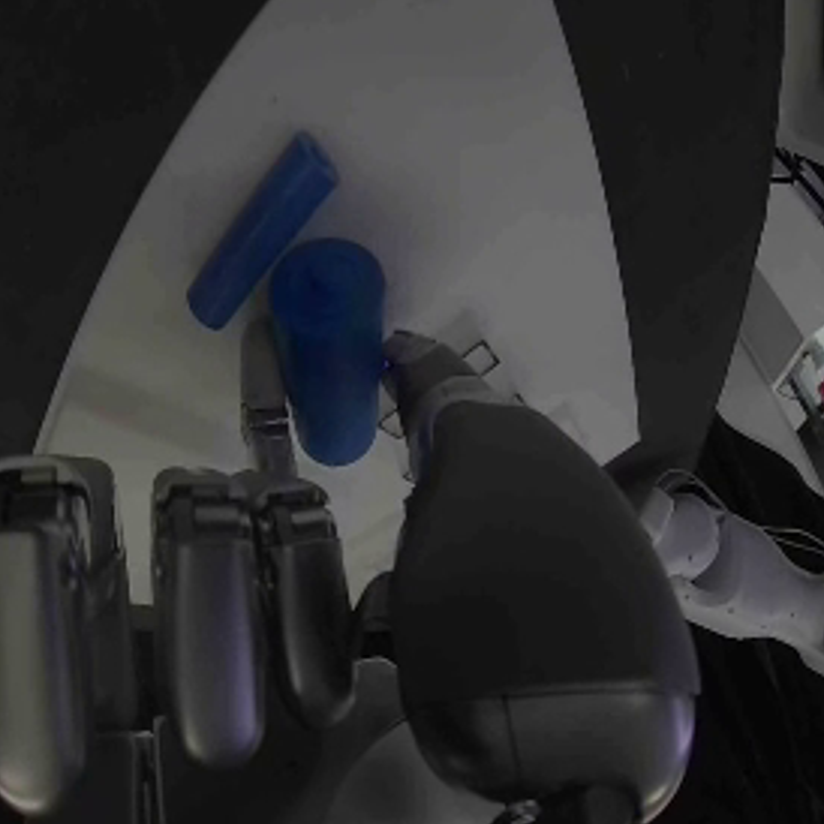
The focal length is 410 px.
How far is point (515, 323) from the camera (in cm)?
16.8
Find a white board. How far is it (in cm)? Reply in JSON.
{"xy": [422, 40], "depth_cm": 8.2}
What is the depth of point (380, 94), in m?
0.090
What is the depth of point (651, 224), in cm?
14.6
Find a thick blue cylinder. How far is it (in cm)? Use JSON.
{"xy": [302, 175], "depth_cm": 9.1}
